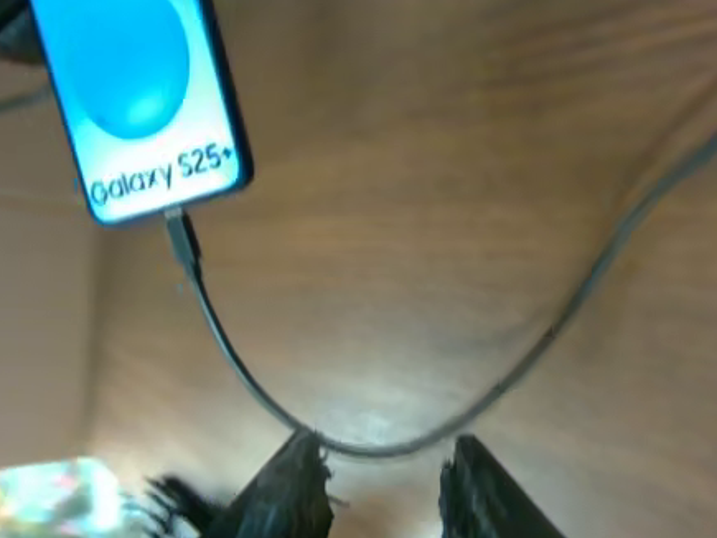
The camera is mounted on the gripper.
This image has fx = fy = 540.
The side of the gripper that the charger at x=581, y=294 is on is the right.
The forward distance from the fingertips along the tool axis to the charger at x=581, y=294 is 14.0 centimeters.
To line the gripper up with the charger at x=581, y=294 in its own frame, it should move 8.5 centimeters right and 4.1 centimeters down.
